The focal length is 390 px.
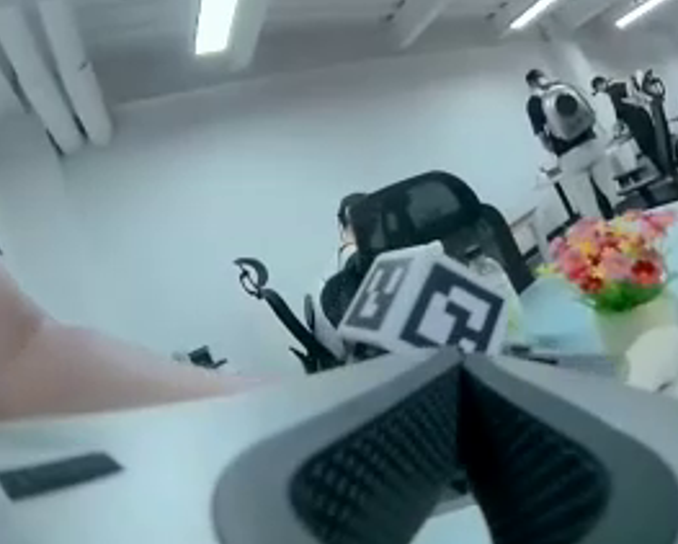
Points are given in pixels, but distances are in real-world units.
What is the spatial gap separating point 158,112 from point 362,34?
1.941m

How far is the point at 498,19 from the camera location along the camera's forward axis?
11.445 ft

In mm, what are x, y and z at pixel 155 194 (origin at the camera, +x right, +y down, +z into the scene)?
(-1365, -503, 2911)

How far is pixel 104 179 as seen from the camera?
283.2cm

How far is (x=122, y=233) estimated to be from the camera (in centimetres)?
285.7

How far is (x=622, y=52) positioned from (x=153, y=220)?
539.2cm

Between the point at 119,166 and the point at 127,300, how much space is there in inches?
37.38

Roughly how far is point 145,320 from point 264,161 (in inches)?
56.77

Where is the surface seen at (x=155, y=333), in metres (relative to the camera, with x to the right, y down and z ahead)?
(-1.280, 0.463, 2.883)

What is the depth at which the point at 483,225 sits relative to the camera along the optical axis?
90.1 centimetres

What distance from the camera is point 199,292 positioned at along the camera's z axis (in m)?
2.958

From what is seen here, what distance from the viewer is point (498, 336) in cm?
21.8

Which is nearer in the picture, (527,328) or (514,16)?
(527,328)

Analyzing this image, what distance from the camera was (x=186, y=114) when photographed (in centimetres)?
296.0

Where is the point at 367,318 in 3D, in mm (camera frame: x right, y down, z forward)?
(16, 28, 243)

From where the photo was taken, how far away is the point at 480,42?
3.570 meters

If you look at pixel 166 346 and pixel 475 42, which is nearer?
pixel 166 346

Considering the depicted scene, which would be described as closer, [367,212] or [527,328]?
[527,328]

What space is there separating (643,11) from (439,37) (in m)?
2.812

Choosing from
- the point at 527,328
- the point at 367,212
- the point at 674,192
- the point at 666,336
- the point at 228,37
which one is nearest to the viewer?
the point at 666,336

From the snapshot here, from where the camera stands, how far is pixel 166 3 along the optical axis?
2.298 m

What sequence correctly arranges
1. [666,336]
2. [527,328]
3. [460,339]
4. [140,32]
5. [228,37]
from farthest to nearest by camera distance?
1. [140,32]
2. [228,37]
3. [527,328]
4. [666,336]
5. [460,339]

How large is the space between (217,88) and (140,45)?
0.688 meters
